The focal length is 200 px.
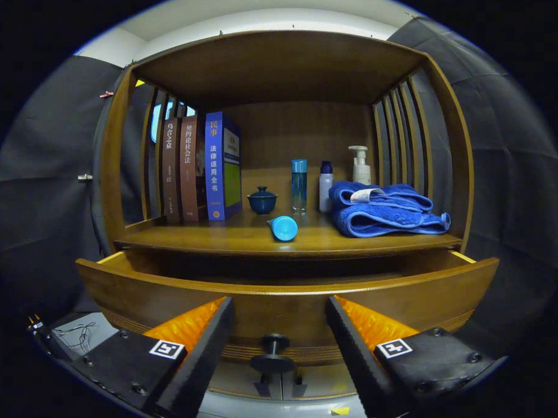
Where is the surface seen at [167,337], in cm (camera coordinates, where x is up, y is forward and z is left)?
(-7.7, 7.3, 6.1)

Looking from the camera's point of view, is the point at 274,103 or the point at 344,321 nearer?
the point at 344,321

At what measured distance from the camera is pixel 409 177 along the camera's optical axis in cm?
36.7

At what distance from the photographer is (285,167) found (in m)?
0.547

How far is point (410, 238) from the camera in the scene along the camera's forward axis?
0.228 meters

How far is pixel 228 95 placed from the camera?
450 mm

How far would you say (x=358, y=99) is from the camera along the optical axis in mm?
469

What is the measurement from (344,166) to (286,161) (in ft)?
0.527

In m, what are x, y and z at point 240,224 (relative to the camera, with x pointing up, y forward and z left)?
(-0.031, 0.365, 0.070)

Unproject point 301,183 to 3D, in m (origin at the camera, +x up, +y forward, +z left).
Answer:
(0.068, 0.462, -0.052)

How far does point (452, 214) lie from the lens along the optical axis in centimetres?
21.9

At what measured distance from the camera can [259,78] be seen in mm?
371

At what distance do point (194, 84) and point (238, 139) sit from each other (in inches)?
8.57

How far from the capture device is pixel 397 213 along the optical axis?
0.245 meters

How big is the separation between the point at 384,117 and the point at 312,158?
0.250 metres

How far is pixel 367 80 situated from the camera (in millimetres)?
344

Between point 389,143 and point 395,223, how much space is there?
30.9 centimetres

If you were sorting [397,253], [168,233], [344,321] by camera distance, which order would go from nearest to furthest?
[344,321] < [397,253] < [168,233]

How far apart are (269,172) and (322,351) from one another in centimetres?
49.7

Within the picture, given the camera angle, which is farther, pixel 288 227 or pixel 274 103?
pixel 274 103

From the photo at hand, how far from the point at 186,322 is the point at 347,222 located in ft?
0.729

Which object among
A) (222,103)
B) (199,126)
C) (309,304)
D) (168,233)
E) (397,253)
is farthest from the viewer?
(222,103)

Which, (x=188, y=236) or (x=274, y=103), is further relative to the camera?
(x=274, y=103)
